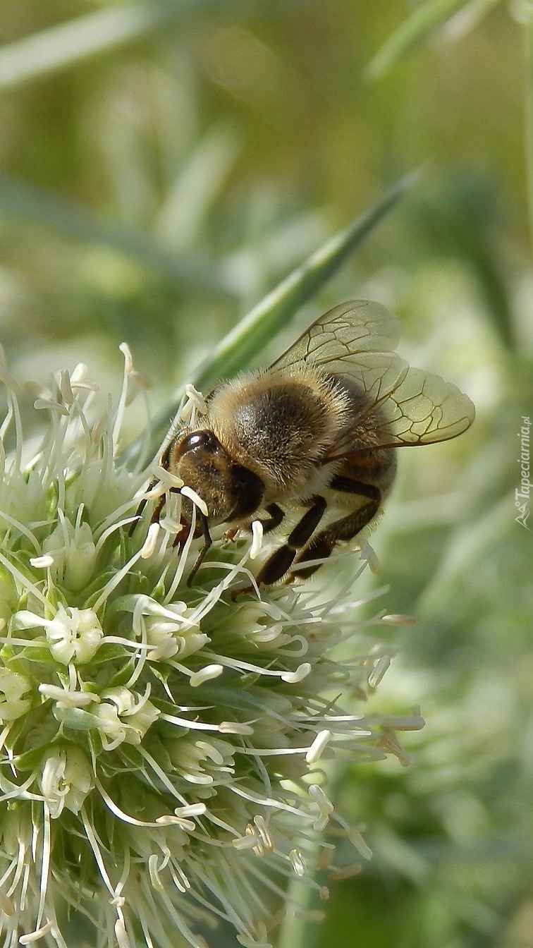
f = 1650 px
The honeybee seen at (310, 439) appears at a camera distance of 0.058 meters.
